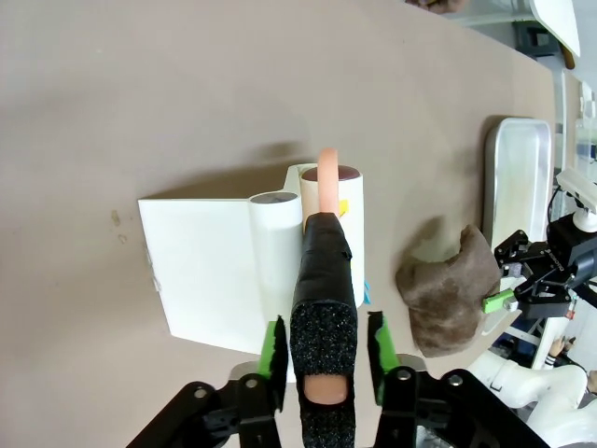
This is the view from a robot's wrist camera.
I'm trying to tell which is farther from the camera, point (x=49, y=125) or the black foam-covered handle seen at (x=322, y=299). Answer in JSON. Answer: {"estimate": "point (x=49, y=125)"}
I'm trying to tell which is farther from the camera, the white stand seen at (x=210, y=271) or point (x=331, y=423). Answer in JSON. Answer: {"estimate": "white stand seen at (x=210, y=271)"}
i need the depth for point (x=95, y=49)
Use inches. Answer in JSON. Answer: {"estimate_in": 6}
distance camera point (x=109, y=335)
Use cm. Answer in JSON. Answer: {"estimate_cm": 21}
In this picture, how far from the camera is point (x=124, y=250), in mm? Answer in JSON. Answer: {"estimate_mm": 203}
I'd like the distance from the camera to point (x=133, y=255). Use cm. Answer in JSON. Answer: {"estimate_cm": 21}
